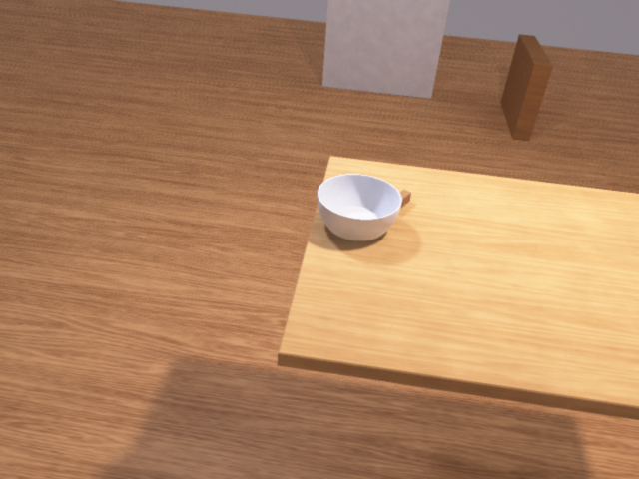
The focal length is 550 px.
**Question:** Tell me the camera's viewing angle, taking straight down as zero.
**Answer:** ~54 degrees.

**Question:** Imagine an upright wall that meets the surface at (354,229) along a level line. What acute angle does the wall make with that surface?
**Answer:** ~13 degrees.

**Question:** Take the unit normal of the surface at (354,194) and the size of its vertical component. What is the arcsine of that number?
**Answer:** ~22 degrees.

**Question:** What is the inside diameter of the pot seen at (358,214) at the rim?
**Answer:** ~16.0 centimeters.

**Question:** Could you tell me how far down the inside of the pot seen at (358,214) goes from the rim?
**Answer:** ~6.5 centimeters.

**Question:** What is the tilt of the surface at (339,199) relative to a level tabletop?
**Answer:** ~63 degrees.

